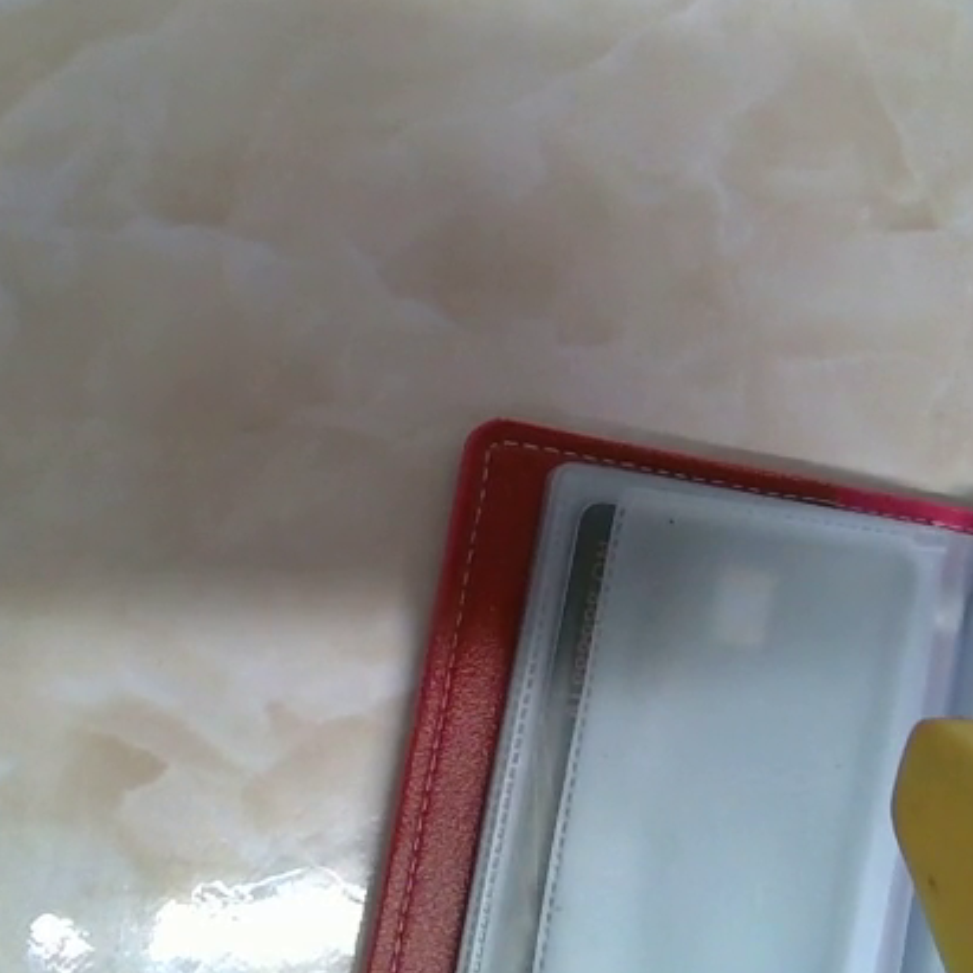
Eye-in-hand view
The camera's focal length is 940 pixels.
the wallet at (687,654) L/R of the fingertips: right
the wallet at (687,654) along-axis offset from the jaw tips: 4 centimeters
